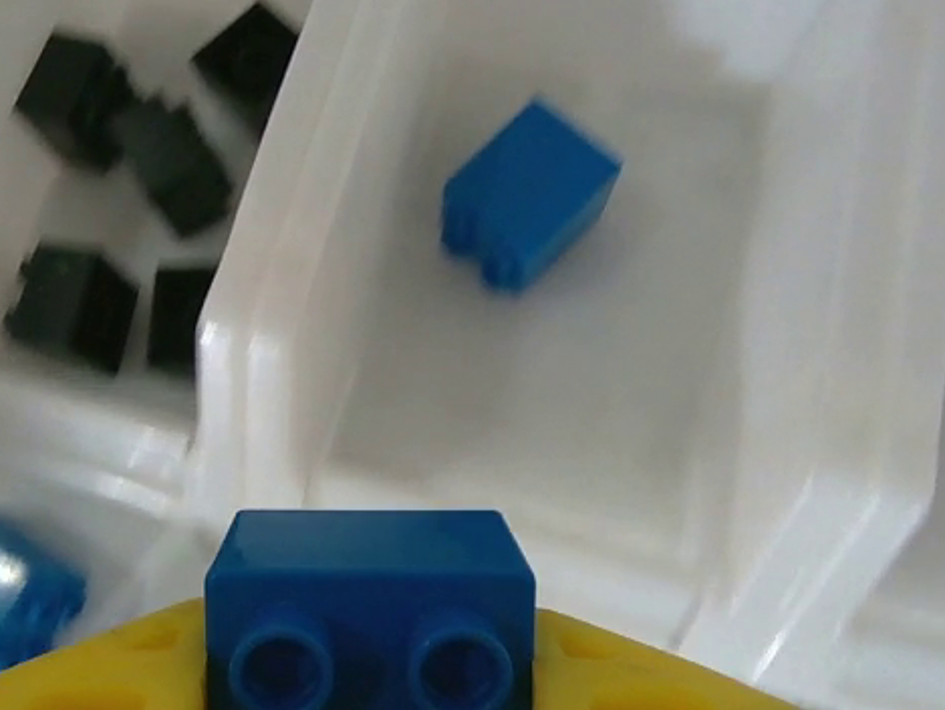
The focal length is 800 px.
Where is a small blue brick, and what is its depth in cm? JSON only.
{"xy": [536, 186], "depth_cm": 21.2}
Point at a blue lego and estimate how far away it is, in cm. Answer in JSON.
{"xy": [371, 636], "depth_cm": 7.8}
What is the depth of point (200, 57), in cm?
24.8
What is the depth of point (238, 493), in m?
0.190
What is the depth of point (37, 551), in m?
0.220
